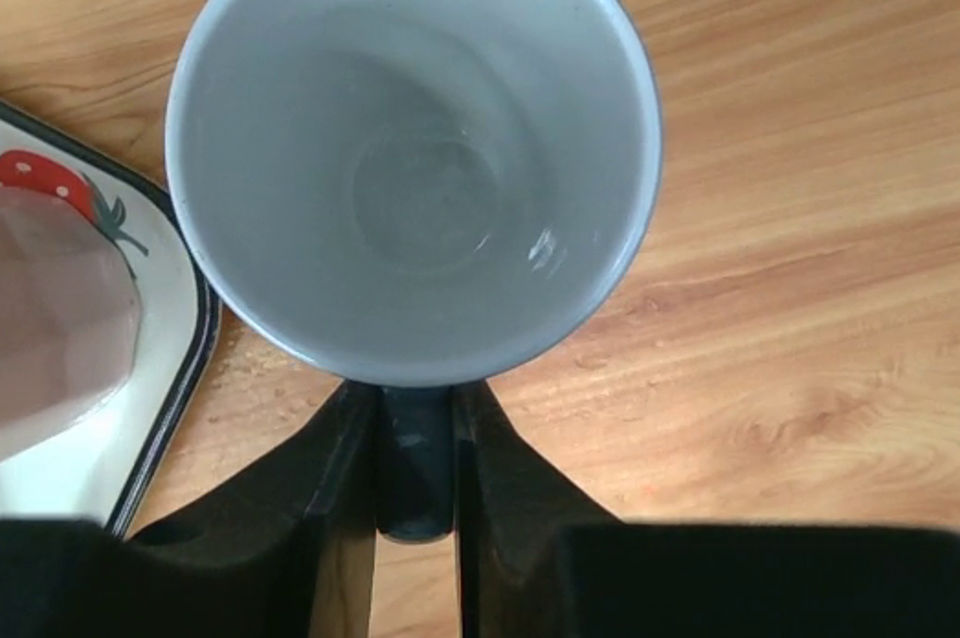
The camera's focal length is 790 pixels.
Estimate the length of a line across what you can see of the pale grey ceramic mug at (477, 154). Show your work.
Real size: about 6.4 cm
Endpoints: (241, 318), (639, 42)
Size in the image = sqrt((639 - 241)^2 + (318 - 42)^2) = 484 px
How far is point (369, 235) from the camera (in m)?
0.147
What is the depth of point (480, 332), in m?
0.114
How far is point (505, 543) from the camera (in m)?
0.069
